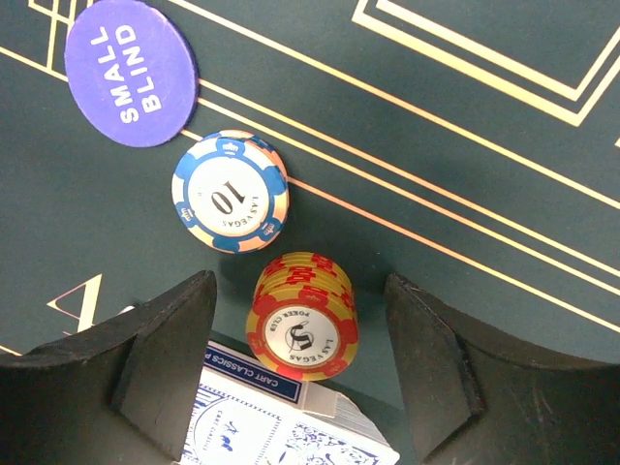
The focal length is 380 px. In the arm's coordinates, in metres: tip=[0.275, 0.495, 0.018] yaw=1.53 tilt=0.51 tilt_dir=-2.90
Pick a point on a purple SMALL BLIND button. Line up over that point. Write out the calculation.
Purple SMALL BLIND button: pixel (131, 71)
Going straight down, the gripper lands at: (300, 279)
Gap right in the image ≈ -0.059 m
Gap up in the image ≈ 0.076 m
Image right, in the arm's axes = (cos(yaw), sin(yaw)) = (cos(1.53), sin(1.53)) = (0.041, 0.999)
Image up, in the arm's axes = (-sin(yaw), cos(yaw)) = (-0.999, 0.041)
Move = gap right · image right + gap up · image up = -0.059 · (0.041, 0.999) + 0.076 · (-0.999, 0.041) = (-0.078, -0.056) m
New position = tip + move = (0.275, 0.495) + (-0.078, -0.056) = (0.197, 0.439) m
Length of the move = √((-0.078)² + (-0.056)²) = 0.096 m
Already lined up (within 0.02 m)? 0.096 ≥ 0.02, so no
